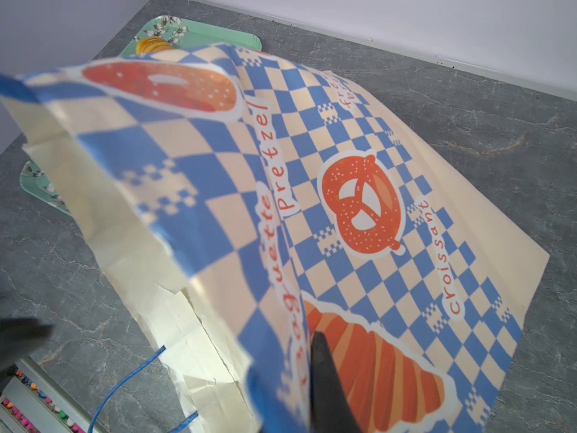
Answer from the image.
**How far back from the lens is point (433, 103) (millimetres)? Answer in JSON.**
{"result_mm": 396}

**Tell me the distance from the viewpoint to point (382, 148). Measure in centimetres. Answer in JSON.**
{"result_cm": 18.7}

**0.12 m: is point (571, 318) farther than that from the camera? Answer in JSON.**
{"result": true}

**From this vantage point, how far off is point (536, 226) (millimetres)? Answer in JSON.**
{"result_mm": 309}

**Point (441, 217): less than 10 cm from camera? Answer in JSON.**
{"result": false}

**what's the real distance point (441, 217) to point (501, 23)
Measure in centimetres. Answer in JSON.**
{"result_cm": 40.8}

